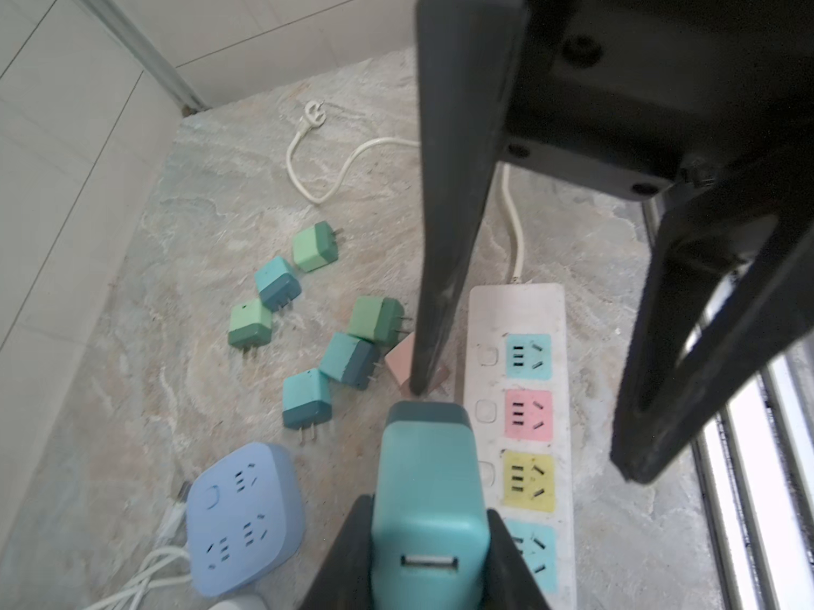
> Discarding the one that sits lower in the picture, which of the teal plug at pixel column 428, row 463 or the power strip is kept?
the power strip
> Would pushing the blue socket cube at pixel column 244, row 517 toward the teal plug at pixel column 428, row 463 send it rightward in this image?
yes
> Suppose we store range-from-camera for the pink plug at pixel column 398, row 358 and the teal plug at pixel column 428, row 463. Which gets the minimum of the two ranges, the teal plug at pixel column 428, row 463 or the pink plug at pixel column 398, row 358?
the teal plug
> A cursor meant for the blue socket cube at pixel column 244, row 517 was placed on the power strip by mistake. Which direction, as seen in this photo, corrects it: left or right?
left
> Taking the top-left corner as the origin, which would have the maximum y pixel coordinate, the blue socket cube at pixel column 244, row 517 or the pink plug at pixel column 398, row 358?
the blue socket cube
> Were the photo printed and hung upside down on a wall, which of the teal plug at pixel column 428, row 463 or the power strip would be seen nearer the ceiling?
the teal plug
